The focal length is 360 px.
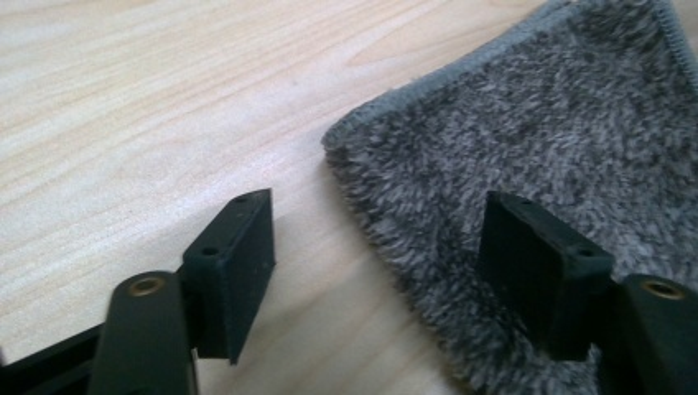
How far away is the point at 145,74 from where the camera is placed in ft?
0.384

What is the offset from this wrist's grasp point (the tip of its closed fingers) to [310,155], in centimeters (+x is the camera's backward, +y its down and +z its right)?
(-0.4, -2.1, -2.2)

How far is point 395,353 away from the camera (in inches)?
4.09

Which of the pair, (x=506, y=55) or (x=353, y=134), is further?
(x=506, y=55)

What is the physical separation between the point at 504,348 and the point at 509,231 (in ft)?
0.092

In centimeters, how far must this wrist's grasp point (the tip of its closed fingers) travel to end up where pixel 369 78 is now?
5.4

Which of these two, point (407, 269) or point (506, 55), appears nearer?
point (407, 269)

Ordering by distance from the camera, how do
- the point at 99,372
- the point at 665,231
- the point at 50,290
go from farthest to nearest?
the point at 665,231, the point at 50,290, the point at 99,372

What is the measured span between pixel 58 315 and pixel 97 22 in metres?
0.095

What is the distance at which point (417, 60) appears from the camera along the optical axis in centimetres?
13.6

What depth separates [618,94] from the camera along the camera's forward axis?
134 mm

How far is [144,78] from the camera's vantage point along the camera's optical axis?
117mm

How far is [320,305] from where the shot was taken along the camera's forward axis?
0.343ft

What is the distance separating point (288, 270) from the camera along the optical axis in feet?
0.348

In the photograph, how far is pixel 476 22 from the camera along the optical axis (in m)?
0.146

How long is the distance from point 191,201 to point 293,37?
0.070 m

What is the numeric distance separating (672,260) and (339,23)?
0.451 feet

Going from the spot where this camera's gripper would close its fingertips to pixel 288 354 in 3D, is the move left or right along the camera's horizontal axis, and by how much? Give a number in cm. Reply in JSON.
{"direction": "left", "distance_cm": 2.6}

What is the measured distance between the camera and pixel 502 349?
0.083 meters

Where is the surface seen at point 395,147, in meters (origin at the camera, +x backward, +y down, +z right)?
(-0.106, -0.015, 0.014)

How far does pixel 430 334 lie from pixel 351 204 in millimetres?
46

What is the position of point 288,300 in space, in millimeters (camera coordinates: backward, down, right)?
(-104, 30, -17)

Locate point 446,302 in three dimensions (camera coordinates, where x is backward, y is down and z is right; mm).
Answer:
(-93, 27, 25)

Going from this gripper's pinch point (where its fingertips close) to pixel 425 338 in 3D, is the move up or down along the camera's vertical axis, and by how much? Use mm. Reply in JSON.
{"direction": "down", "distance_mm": 34}

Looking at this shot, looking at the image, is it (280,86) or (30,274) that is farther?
(280,86)

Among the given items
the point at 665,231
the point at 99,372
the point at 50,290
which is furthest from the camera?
the point at 665,231
